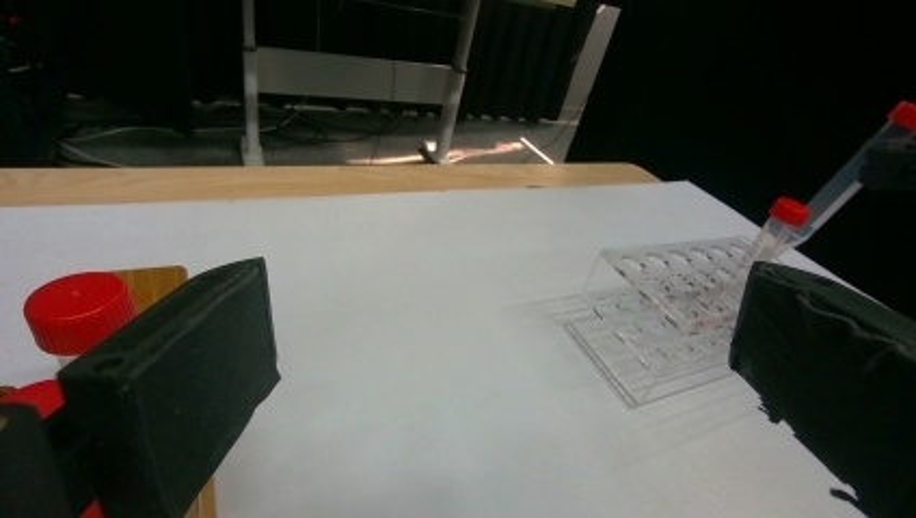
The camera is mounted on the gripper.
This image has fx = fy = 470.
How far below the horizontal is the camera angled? Approximately 35 degrees
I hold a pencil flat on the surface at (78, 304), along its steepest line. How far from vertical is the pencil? Approximately 89 degrees
